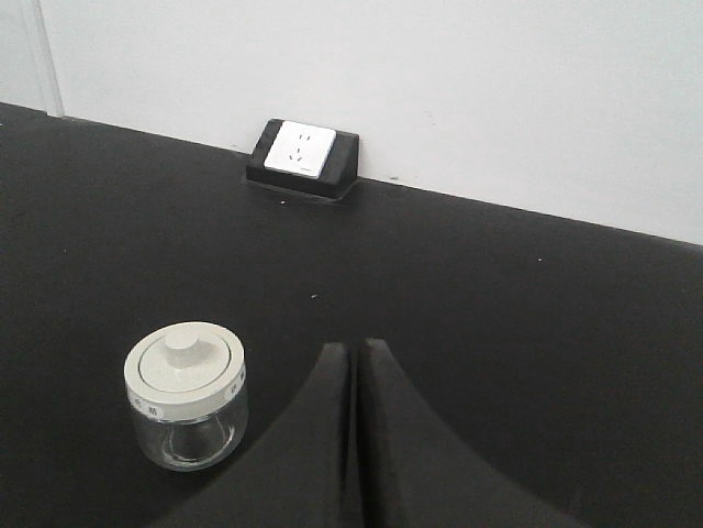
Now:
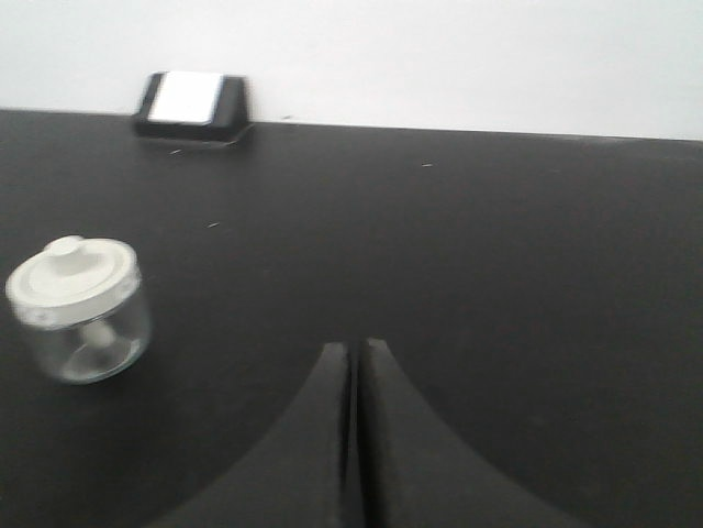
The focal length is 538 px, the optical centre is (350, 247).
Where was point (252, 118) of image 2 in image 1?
[360, 174]
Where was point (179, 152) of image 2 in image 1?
[286, 203]
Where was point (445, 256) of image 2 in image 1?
[553, 378]
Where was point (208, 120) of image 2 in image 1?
[318, 175]
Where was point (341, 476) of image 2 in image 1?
on the gripper
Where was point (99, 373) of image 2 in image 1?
[197, 462]
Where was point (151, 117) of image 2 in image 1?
[263, 164]
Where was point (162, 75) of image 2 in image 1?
[277, 122]
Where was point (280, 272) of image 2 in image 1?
hidden
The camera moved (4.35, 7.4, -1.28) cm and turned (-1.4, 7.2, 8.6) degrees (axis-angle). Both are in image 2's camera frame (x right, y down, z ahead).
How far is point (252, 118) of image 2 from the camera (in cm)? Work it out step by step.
In image 1: (360, 174)
Lens distortion: small
Without the rotation = (360, 174) rotated by (1.4, -7.2, -8.6) degrees = (280, 164)
Shift in y = 164 - 118 = 46 px
Pixels from centre = 164 - 247 = -83 px
Depth = (focal length * move down - pixels from centre * move ahead) / shift = (538 * 7.4 - (-83) * (-1.28)) / 46 = (3981.2 - 106.24) / 46 = 3874.96 / 46 = 84.2 cm
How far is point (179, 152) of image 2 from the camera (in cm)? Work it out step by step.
In image 1: (286, 203)
Lens distortion: small
Without the rotation = (286, 203) rotated by (1.4, -7.2, -8.6) degrees = (209, 204)
Shift in y = 204 - 152 = 52 px
Pixels from centre = 204 - 247 = -43 px
Depth = (focal length * move down - pixels from centre * move ahead) / shift = (538 * 7.4 - (-43) * (-1.28)) / 52 = (3981.2 - 55.04) / 52 = 3926.16 / 52 = 75.5 cm
